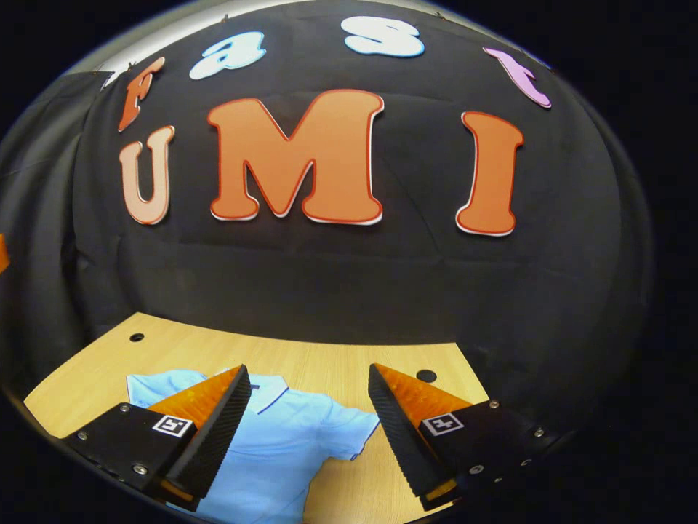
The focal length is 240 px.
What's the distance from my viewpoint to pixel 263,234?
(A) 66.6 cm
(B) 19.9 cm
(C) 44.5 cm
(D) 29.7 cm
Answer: C
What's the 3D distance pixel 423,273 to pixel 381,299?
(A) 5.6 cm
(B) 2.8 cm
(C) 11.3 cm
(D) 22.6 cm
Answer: C
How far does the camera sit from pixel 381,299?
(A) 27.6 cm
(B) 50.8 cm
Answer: B
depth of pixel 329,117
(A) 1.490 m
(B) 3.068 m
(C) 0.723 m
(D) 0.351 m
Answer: D
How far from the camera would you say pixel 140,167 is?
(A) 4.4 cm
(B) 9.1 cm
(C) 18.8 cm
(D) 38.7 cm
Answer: D
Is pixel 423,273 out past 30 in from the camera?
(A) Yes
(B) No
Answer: B
